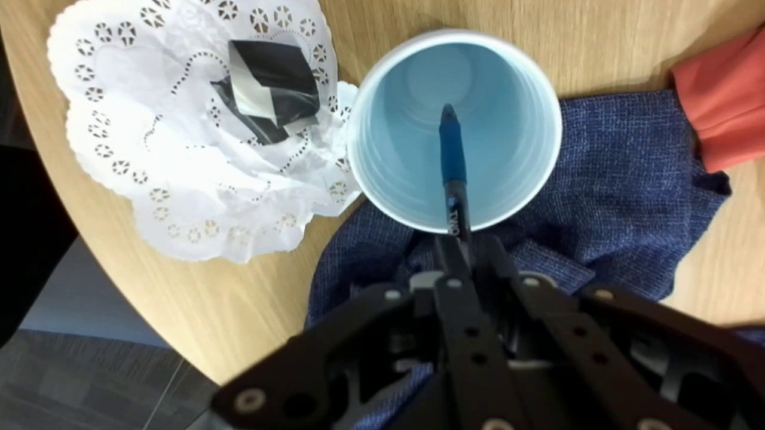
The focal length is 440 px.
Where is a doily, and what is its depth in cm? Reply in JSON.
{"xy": [227, 193], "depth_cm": 33.5}
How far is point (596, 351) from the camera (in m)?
0.09
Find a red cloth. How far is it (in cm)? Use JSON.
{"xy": [721, 76], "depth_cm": 28.8}
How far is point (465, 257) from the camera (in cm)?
16.0
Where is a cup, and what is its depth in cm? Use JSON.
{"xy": [461, 67], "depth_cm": 28.0}
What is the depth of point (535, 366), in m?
0.10
